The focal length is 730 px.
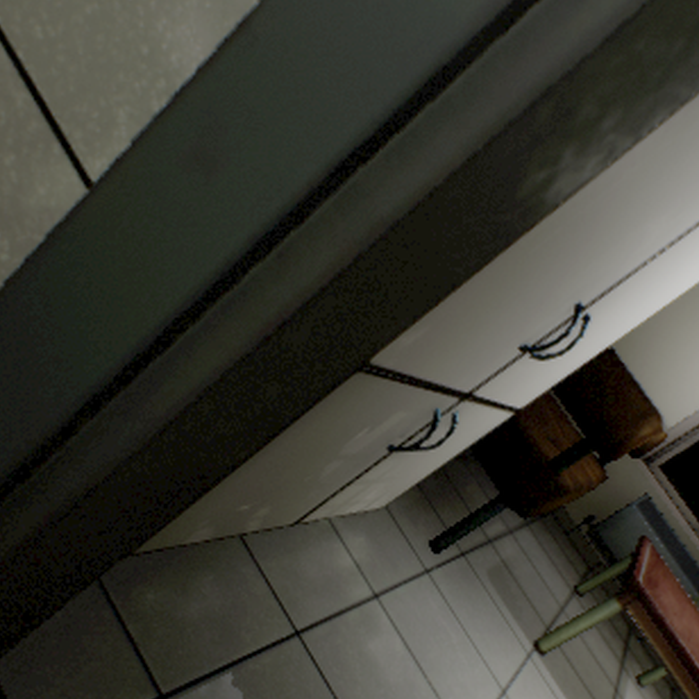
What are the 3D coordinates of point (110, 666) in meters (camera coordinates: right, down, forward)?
(-0.40, 0.53, 1.15)

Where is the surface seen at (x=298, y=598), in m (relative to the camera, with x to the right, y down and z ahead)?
(-0.13, 0.63, 1.74)

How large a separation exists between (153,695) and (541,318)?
3.25ft

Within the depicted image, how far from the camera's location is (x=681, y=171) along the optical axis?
116 cm

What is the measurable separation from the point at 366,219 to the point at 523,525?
3966 mm

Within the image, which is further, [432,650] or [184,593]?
[432,650]

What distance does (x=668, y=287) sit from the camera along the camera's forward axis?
1.84 metres

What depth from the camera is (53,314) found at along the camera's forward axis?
68 centimetres

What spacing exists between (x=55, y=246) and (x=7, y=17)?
0.24m

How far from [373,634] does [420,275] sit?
4.93 ft

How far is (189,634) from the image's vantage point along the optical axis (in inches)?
53.1

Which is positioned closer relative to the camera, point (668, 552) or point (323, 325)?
point (323, 325)

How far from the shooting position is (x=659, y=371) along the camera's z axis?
5.11 m

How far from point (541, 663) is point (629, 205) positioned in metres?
2.34

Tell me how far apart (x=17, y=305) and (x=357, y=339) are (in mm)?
316

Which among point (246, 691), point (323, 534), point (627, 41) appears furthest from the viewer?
point (323, 534)

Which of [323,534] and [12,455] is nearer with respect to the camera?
[12,455]

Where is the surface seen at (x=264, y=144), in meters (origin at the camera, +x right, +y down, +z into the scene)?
(-0.07, -0.15, 0.61)

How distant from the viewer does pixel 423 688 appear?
75.8 inches

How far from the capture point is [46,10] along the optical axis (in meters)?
0.75

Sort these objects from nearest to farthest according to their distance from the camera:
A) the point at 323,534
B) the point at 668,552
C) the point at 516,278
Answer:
1. the point at 516,278
2. the point at 323,534
3. the point at 668,552

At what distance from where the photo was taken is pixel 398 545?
2.48 m

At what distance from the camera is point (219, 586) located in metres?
1.53
